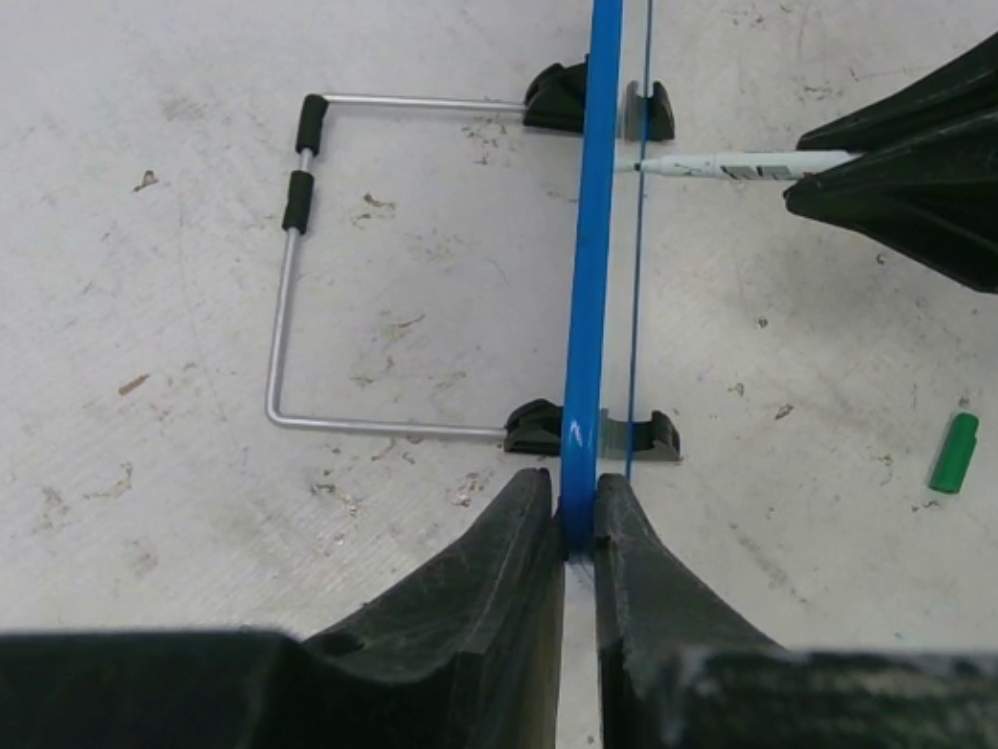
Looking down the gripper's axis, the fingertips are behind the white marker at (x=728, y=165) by 175 millimetres.
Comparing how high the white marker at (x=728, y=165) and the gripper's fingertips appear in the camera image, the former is higher.
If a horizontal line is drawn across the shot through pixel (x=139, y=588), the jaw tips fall above it.
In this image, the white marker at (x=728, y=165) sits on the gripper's right.
